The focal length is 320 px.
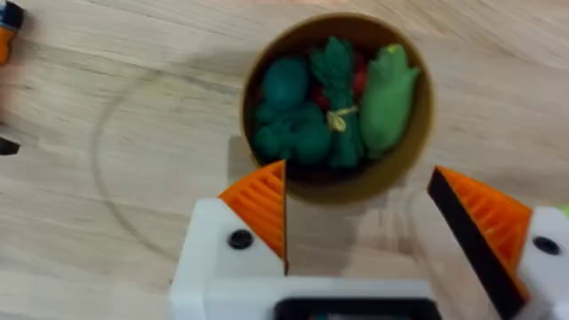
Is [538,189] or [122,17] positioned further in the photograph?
[538,189]

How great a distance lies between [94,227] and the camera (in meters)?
0.33

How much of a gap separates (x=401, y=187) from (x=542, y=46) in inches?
7.90

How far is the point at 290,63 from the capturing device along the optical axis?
0.23m

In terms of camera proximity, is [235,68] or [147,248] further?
[147,248]

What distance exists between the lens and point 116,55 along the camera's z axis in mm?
306

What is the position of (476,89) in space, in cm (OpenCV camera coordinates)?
(20.0, -7.6, 33.3)

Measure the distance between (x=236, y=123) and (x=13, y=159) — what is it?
0.717 ft

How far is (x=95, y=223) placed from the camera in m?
0.33

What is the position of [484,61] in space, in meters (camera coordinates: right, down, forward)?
(0.206, -0.103, 0.329)

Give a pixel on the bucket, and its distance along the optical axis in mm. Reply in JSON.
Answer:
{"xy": [401, 169], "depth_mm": 246}

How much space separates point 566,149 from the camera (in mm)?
350

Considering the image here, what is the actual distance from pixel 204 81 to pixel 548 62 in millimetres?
352

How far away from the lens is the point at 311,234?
34.7 centimetres

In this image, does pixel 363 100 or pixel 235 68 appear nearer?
pixel 363 100

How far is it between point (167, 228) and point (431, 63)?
31.8 cm

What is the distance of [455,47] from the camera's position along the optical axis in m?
0.33

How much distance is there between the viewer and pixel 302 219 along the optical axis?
0.34 m
